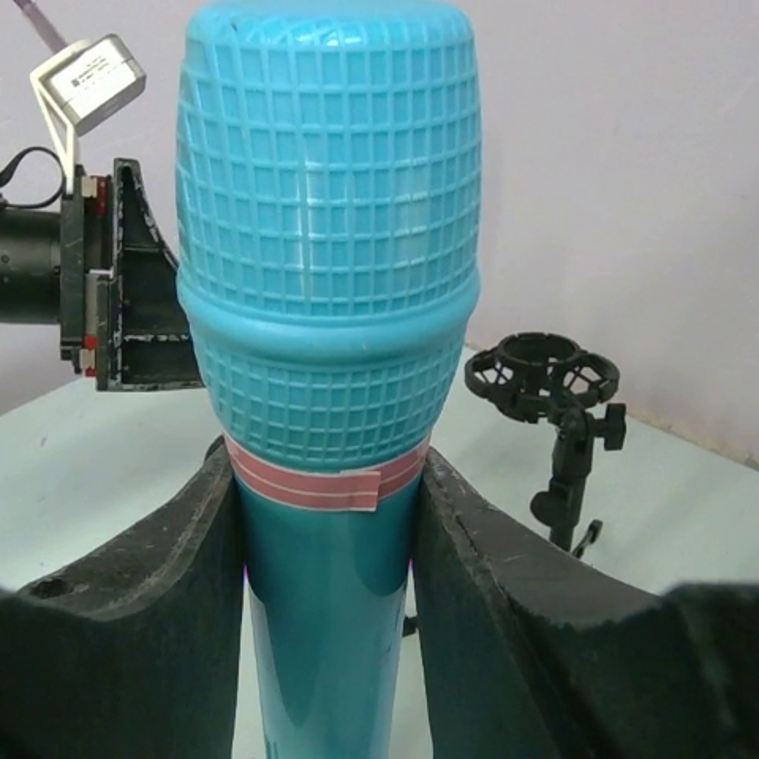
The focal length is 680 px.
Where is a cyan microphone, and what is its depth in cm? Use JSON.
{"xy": [329, 98], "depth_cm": 7.4}
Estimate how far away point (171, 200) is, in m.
0.88
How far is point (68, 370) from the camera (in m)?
0.88
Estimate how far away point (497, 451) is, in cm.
64.5
